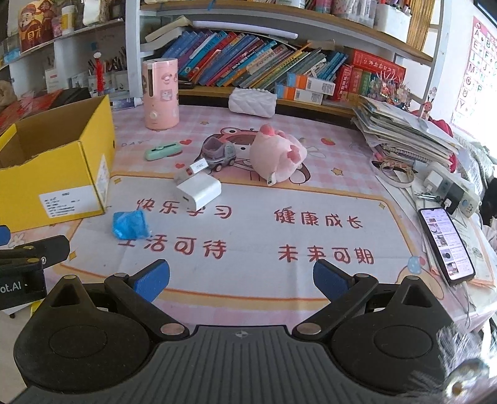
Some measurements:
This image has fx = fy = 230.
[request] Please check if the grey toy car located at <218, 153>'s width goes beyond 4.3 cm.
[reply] Yes
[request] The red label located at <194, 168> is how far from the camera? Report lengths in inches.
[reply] 12 in
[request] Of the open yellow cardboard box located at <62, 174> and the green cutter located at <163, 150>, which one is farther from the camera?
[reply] The green cutter
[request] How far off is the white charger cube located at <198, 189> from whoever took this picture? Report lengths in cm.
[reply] 31 cm
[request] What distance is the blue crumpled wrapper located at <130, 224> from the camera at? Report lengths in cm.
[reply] 26 cm
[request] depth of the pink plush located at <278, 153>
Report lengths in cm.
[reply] 33 cm
